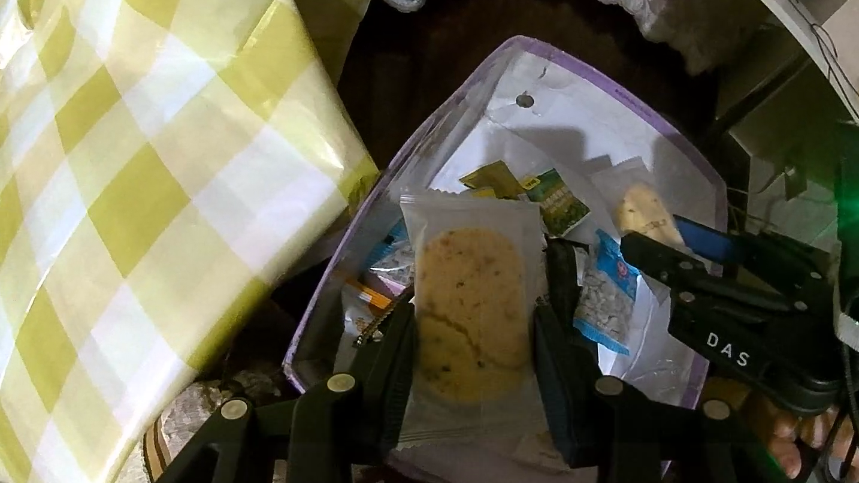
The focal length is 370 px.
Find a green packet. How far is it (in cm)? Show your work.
Position in the image: (560, 207)
Opposite edges: (532, 177), (573, 227)
Size in pixels = √((573 − 532)² + (227 − 177)²) = 65 px
Actual size ≈ 6.4 cm
Distance = focal length × actual size ÷ size in pixels = 370 × 6.4 ÷ 65 = 36.4 cm
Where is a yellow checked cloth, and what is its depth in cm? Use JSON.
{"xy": [181, 144], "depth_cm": 15.3}
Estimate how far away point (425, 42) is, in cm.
108.5
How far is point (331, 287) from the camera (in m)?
0.190
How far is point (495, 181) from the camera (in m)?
0.337
